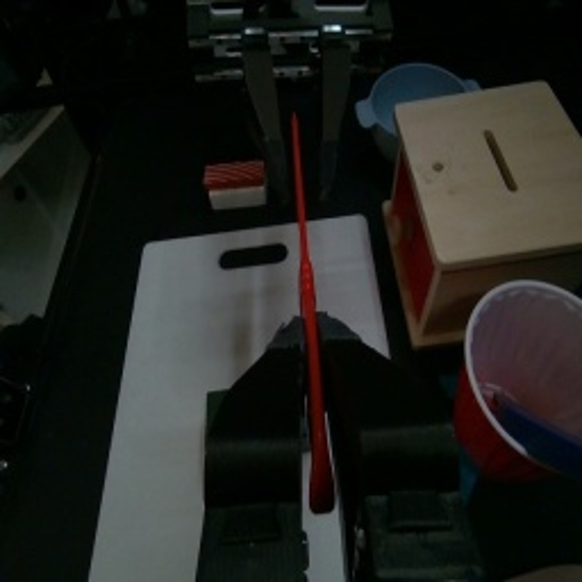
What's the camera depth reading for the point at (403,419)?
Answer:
0.076 meters.
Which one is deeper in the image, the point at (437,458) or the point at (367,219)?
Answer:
The point at (367,219).
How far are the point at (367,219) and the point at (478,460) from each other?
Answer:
0.238 meters.
